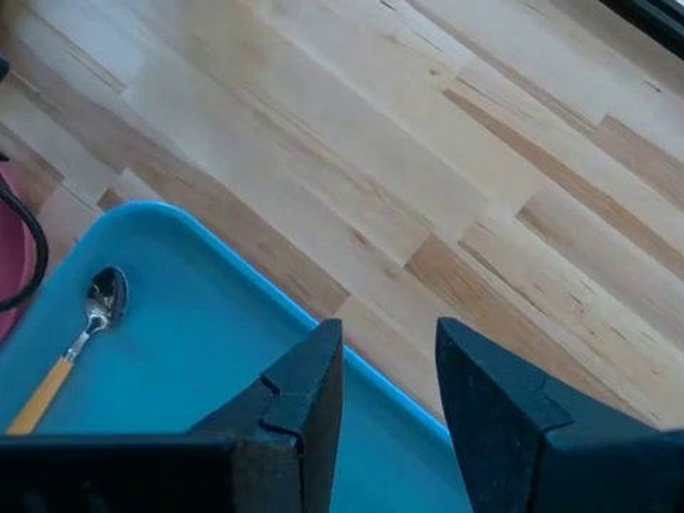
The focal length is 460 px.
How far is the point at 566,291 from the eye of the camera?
14.70 inches

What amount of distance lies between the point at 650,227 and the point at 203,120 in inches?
15.31

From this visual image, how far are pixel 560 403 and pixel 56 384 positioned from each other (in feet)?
1.494

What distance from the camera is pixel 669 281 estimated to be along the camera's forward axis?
0.364 meters

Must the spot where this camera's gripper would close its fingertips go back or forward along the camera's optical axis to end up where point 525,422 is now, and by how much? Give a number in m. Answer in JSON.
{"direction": "back", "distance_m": 0.045}

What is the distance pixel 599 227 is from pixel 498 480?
357mm

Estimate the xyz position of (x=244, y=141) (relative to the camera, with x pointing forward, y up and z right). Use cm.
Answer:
(40.9, 10.1, -8.6)

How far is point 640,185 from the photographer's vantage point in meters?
0.369

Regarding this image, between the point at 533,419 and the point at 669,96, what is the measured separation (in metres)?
0.419

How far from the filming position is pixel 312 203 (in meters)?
0.400

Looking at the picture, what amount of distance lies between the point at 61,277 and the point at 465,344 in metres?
0.412

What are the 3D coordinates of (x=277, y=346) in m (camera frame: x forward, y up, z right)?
(0.396, -0.077, -0.055)

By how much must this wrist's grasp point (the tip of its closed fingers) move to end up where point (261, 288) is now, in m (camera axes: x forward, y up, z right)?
(0.273, -0.008, -0.079)

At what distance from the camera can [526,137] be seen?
1.252 ft

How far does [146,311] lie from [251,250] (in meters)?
0.109

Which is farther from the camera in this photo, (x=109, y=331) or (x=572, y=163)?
(x=109, y=331)

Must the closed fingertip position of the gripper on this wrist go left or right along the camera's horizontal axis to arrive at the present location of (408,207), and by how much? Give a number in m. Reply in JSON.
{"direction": "right", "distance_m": 0.043}

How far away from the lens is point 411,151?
0.392 meters

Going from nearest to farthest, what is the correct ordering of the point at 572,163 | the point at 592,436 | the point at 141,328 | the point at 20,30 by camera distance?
the point at 592,436 < the point at 572,163 < the point at 141,328 < the point at 20,30

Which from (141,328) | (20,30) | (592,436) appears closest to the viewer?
(592,436)

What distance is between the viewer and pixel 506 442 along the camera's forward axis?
0.230 feet

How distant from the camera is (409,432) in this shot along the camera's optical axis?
0.379 meters

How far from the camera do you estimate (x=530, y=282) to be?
0.377 m

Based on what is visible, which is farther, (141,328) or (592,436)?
(141,328)

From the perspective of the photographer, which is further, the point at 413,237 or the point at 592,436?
the point at 413,237

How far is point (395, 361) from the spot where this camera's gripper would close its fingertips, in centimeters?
28.9

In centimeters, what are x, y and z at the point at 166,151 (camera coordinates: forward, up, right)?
(41.7, 9.4, -15.8)
